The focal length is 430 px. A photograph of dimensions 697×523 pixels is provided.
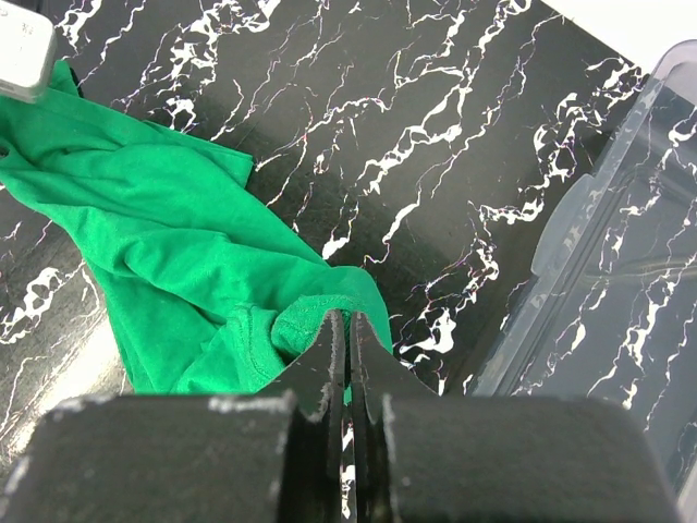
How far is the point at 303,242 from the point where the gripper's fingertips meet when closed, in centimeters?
22.9

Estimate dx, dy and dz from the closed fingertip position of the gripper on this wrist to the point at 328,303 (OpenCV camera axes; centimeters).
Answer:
(-0.7, -0.5, 1.1)

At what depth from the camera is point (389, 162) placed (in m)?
0.403

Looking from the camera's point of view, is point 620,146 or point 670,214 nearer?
point 620,146

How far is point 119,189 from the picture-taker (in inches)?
14.00

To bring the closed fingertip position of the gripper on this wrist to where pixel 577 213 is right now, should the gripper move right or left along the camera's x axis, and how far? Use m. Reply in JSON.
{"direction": "right", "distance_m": 0.171}

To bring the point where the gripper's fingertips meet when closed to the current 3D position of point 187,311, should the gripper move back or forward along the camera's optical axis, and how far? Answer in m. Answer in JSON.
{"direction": "forward", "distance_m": 0.198}

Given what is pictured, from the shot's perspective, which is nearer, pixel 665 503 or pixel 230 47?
pixel 665 503

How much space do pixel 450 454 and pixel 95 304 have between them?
39.9 centimetres

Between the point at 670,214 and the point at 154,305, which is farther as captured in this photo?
the point at 670,214

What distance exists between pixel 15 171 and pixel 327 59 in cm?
28.9

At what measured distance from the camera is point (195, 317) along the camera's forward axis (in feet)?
1.135

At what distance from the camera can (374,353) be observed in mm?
105

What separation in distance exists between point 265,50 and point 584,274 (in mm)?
373

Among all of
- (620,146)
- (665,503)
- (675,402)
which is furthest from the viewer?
(675,402)

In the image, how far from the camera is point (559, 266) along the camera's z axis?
1.020 ft

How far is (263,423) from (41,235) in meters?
0.420

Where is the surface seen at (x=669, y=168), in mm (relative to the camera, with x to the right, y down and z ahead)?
(321, -99, 428)

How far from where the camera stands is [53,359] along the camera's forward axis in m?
0.352

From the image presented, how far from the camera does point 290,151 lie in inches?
15.59

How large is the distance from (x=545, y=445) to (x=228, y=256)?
31.1 centimetres

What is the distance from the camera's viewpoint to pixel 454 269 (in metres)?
0.393

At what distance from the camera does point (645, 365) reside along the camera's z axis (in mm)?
396

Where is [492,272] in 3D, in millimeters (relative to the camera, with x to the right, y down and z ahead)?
(130, 6, 396)

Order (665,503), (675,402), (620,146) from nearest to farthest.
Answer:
(665,503), (620,146), (675,402)

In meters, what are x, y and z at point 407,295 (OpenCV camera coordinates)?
(0.050, 0.027, 0.386)

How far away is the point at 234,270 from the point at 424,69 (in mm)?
274
